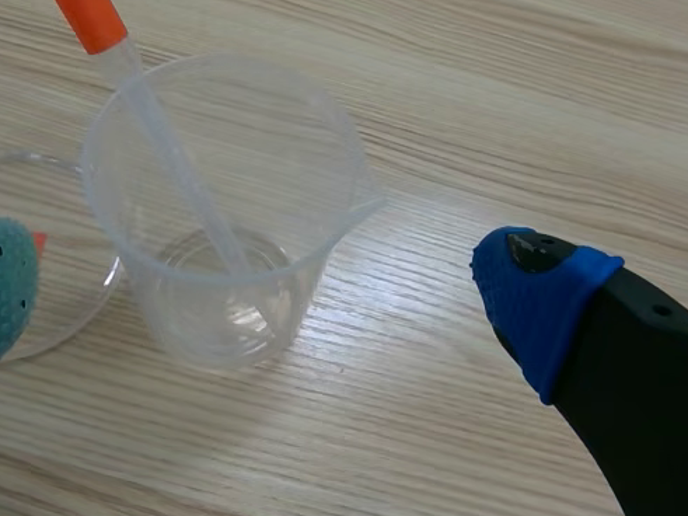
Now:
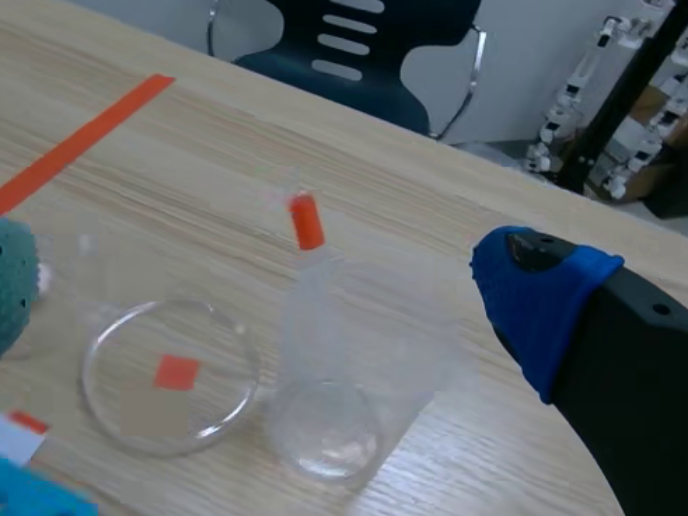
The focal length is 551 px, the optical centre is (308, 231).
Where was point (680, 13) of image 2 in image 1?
out of view
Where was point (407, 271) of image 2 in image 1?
[328, 73]
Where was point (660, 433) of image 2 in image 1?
on the gripper
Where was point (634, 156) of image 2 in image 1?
out of view
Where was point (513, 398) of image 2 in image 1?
[469, 221]
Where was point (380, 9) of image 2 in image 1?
out of view
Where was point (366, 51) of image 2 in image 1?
out of view
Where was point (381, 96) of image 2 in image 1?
out of view
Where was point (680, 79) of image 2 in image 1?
out of view
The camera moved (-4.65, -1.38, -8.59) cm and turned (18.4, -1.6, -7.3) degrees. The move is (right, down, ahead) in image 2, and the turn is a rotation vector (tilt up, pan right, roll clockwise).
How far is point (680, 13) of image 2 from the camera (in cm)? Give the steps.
Match in image 1: out of view, so can't triangulate
Depth ≈ 142.5 cm
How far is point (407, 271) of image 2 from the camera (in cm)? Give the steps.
Match in image 1: (328, 73)
Lens distortion: small
Without the rotation = (328, 73) rotated by (-18.4, 1.6, 7.3) degrees = (351, 258)
Shift in x = 351 - 407 = -56 px
Pixels from centre = 351 - 308 = 43 px
Depth = (focal length × move right - pixels from centre × move ahead) / shift = (551 × (-4.65) - 43 × (-8.59)) / (-56) = (-2562.15 - (-369.37)) / (-56) = -2192.78 / (-56) = 39.2 cm
